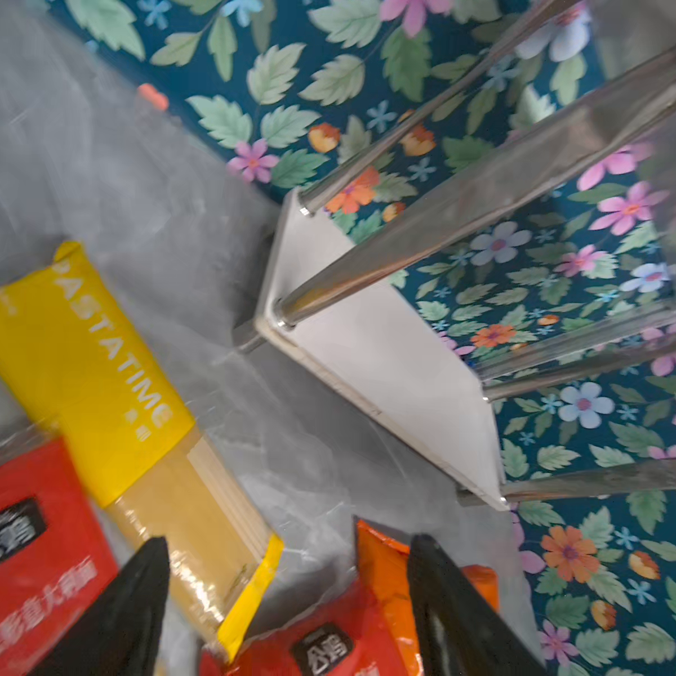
Q: Would the yellow spaghetti pack mostly fit inside a crop of the image's right half?
A: No
Q: To get rid of the yellow spaghetti pack with a single half-width crop, which side should I cut away, right or left?
A: Left
